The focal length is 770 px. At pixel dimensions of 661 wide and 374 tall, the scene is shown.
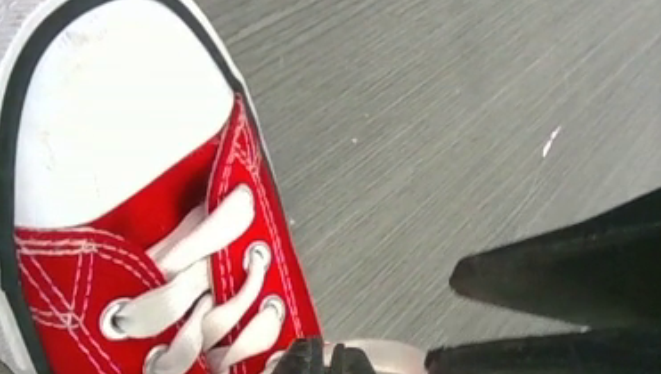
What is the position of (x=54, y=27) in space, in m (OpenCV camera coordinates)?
(-0.052, -0.030, 0.147)

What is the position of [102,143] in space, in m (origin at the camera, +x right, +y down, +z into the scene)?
(-0.046, -0.009, 0.159)

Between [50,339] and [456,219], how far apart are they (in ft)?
0.78

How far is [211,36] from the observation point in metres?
0.19

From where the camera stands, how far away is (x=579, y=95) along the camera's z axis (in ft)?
1.55

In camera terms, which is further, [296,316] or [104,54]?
[296,316]

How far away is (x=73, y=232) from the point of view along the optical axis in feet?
0.51

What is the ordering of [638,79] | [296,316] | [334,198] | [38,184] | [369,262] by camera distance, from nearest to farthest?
[38,184], [296,316], [334,198], [369,262], [638,79]

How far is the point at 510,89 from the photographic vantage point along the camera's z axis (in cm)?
39.7

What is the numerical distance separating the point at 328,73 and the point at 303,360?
17.1 centimetres

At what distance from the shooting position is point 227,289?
19.4 centimetres

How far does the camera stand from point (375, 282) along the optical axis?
321 millimetres

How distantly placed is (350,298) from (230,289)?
0.12 meters

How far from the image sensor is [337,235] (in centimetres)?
29.8

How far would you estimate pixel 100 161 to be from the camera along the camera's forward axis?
159 millimetres

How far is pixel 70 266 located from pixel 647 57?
19.89 inches

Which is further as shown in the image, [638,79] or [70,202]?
[638,79]

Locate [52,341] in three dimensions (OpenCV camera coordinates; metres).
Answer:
(-0.060, 0.033, 0.164)

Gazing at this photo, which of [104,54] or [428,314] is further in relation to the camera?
[428,314]

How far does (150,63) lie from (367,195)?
0.16 metres

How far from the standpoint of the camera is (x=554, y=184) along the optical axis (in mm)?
456

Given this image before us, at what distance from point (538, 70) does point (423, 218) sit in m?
0.13

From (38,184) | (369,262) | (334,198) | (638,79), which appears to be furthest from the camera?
(638,79)
